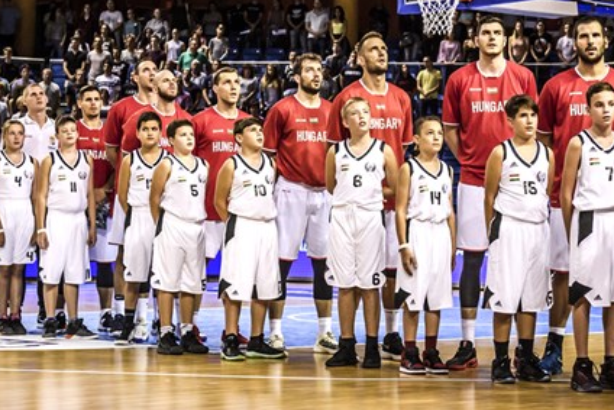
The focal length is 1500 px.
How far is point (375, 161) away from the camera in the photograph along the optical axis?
37.7 ft

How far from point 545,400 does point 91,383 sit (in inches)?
125

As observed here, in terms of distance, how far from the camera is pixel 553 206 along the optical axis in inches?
436

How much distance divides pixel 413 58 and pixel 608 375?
18.5 metres

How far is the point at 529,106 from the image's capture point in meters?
10.6

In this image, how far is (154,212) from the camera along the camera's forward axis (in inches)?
489

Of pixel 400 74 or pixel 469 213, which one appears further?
pixel 400 74

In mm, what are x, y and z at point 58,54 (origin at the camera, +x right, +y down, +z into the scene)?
(-5151, -3138, 31520)

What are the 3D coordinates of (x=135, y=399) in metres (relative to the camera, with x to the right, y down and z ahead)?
(-1.09, 1.24, 9.77)

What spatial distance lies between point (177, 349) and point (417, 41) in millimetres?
16887

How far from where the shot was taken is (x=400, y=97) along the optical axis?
12.3 metres

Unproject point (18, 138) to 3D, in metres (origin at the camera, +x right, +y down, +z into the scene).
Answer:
(-2.66, -0.62, 14.04)

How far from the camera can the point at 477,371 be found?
1131 cm

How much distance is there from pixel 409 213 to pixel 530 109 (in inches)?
49.5

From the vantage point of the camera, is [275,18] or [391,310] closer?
[391,310]

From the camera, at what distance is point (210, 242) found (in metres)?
13.1

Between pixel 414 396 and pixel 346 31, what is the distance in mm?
23081

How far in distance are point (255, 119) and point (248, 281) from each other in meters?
1.31

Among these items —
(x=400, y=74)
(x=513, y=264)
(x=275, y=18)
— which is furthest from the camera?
(x=275, y=18)

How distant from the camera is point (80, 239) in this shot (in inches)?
541

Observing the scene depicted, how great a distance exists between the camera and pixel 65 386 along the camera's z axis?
10.5 metres

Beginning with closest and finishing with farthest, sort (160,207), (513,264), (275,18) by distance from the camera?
1. (513,264)
2. (160,207)
3. (275,18)
